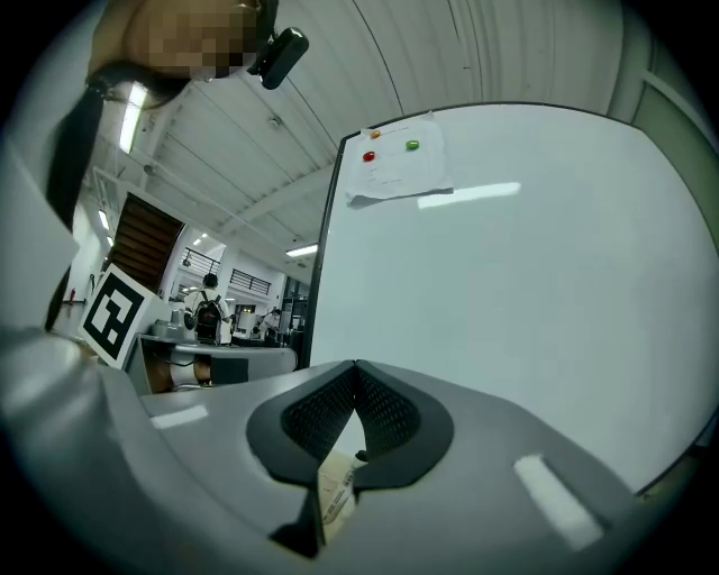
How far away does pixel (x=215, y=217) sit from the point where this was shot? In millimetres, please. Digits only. 2205
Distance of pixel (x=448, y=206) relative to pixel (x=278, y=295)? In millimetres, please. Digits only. 3737
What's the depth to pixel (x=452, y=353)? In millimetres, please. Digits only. 171
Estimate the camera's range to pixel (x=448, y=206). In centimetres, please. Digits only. 22.2
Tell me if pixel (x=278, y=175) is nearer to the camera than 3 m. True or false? True.
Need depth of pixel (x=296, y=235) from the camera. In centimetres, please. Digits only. 280.3
